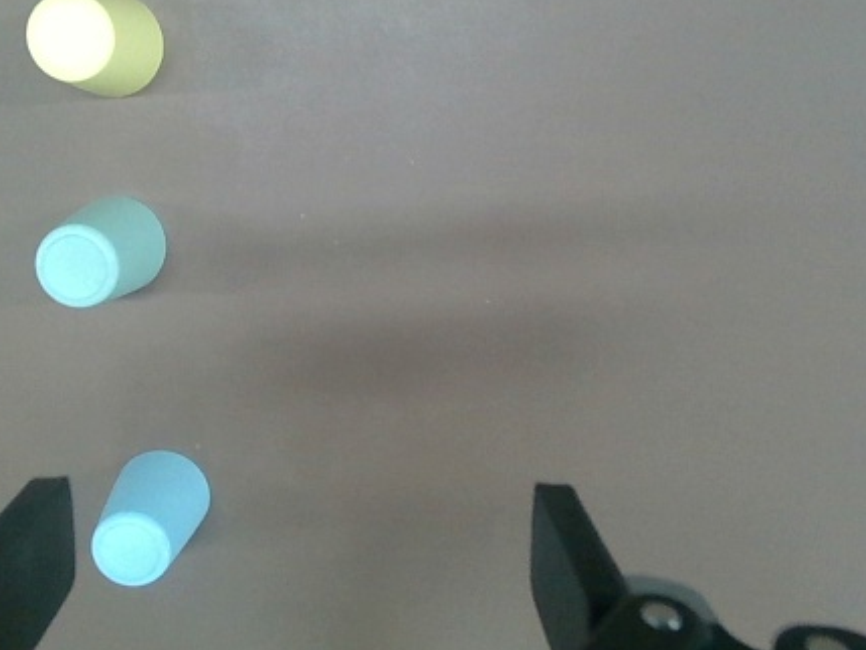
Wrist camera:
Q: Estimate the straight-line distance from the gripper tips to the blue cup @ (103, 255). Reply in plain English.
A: Distance from the claw tips to the blue cup @ (103, 255) is estimated at 15.0 inches.
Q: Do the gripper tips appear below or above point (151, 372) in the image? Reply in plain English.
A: In the image, the gripper tips are below point (151, 372).
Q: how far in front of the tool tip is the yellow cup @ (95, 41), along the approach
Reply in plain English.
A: Depth-wise, along the approach, the yellow cup @ (95, 41) lies in front of the fingers by 13.7 inches.
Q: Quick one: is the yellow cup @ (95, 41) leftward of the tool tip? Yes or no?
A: Yes
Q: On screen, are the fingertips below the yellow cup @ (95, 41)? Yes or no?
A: Yes.
